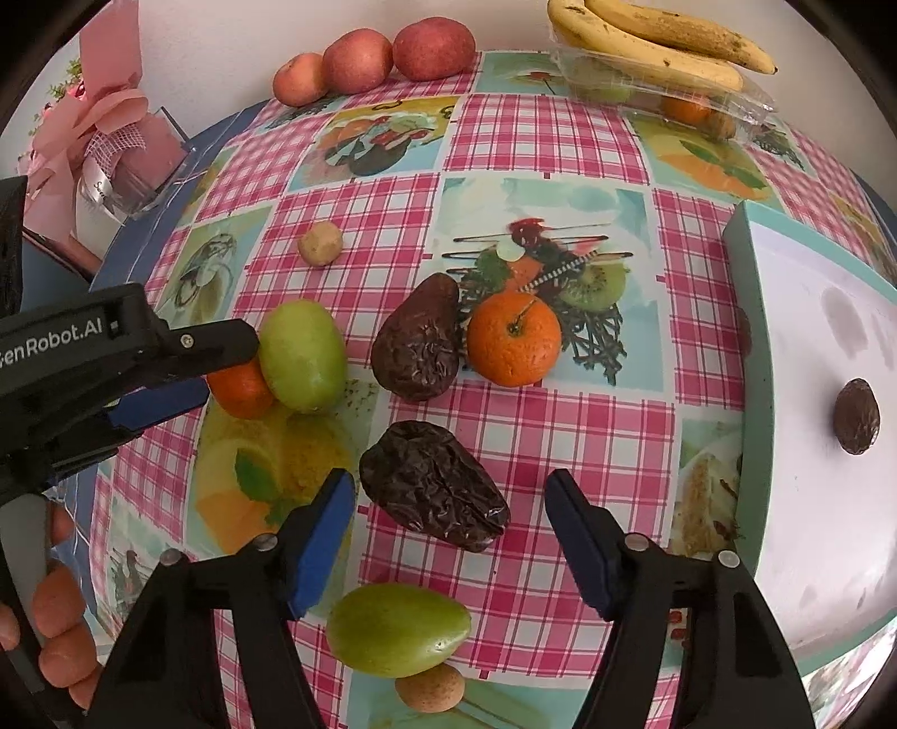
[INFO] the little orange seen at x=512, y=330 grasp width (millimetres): 34
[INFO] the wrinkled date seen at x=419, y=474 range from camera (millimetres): 106
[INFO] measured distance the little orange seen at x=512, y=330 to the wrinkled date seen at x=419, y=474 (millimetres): 58
